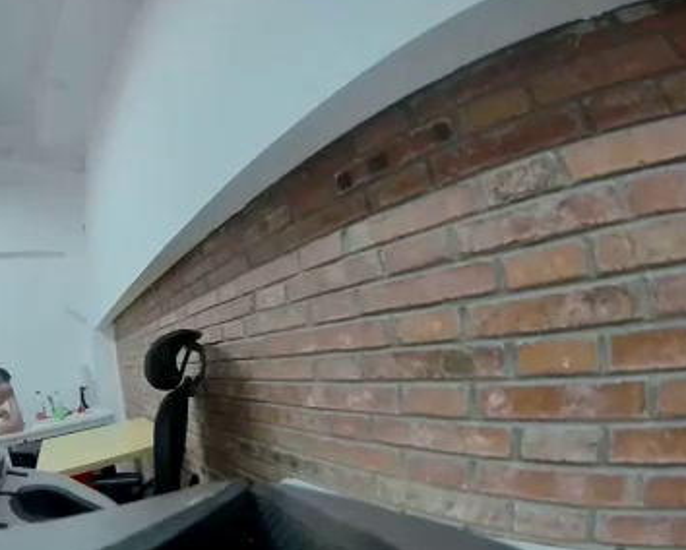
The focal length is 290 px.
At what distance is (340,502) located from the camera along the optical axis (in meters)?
0.078

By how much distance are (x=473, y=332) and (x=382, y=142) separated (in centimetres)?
33.8

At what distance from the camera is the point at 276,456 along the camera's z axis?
24.19 inches

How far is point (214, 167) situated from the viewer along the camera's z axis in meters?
0.585

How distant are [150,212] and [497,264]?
3.057ft

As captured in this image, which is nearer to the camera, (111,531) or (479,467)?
(111,531)

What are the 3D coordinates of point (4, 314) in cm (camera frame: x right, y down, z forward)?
(-217.2, 12.0, 112.9)

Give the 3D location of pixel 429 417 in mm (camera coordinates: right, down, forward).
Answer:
(144, 215, 430)

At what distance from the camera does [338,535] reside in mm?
59

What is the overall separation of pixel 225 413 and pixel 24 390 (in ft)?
5.637

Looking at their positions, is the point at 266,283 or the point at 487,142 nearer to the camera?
the point at 487,142

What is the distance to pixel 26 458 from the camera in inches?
30.72

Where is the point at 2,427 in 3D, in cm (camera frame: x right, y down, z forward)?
(-171.6, 69.2, 72.3)

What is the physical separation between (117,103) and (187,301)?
124.6 cm

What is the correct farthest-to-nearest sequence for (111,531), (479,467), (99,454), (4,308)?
1. (4,308)
2. (99,454)
3. (479,467)
4. (111,531)

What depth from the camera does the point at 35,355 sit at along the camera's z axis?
122.0 centimetres

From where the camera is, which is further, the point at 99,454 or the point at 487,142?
the point at 99,454

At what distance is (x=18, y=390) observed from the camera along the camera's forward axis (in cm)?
104.3

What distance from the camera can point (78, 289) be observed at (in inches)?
63.33

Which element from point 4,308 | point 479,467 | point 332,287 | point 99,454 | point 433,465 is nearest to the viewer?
point 479,467

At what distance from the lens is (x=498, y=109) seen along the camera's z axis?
40.4cm

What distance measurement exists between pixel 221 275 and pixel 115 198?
88.5cm

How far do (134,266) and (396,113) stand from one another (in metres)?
0.973
